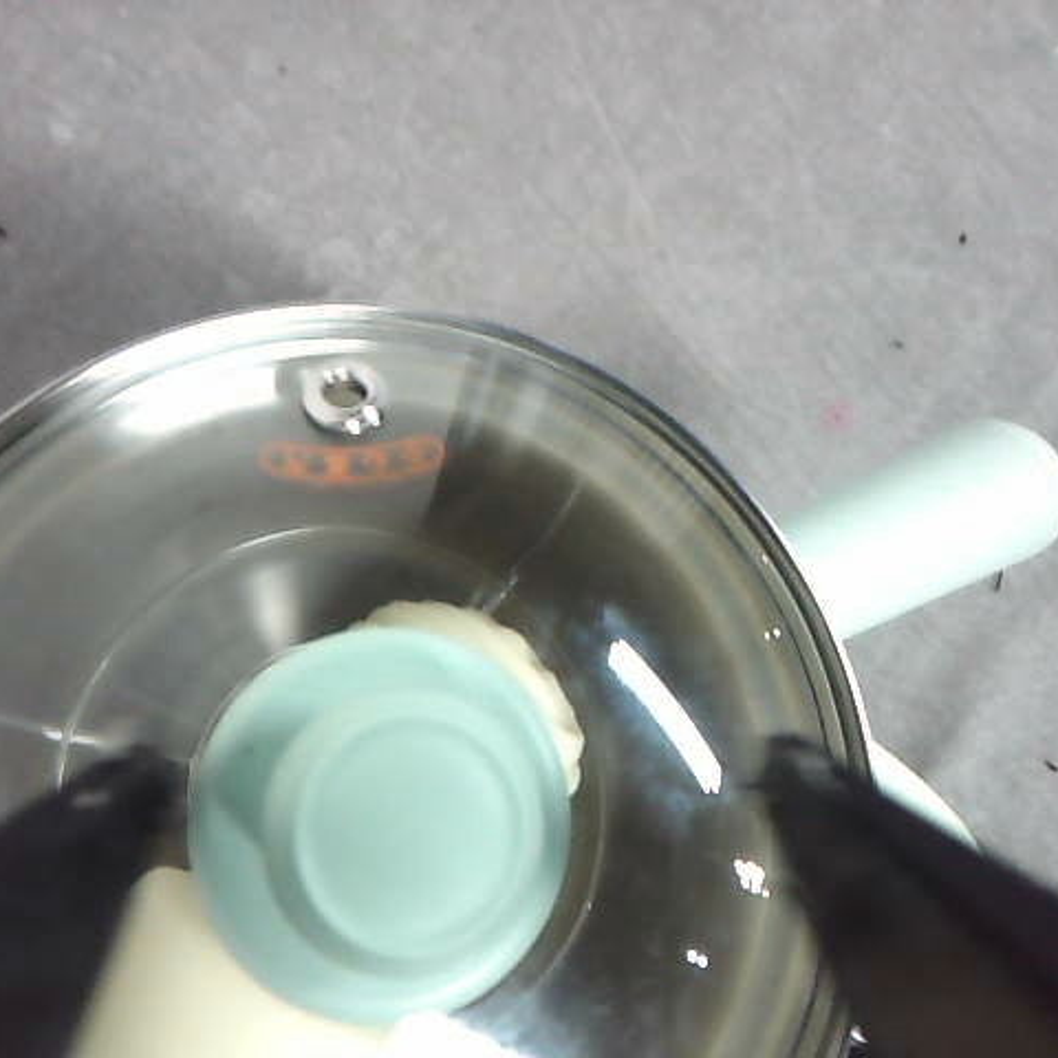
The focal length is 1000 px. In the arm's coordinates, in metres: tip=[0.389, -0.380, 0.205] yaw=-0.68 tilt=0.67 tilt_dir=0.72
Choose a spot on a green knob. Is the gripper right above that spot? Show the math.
Green knob: pixel (393, 818)
Going straight down, the gripper lands at: (471, 770)
Gap right in the picture ~ -0.011 m
Gap up in the picture ~ -0.006 m
Picture right, in the arm's axes = (cos(yaw), sin(yaw)) = (cos(-0.68), sin(-0.68)) = (0.778, -0.629)
Picture up, in the arm's axes = (-sin(yaw), cos(yaw)) = (0.629, 0.778)
Move = gap right * picture right + gap up * picture up = -0.011 * (0.778, -0.629) + (-0.006) * (0.629, 0.778) = (-0.012, 0.002) m
New position = tip + move = (0.389, -0.380) + (-0.012, 0.002) = (0.377, -0.378) m
Length of the move = sqrt((-0.012)**2 + 0.002**2) = 0.012 m
Lined up (within 0.02 m)? 0.012 < 0.02, so yes
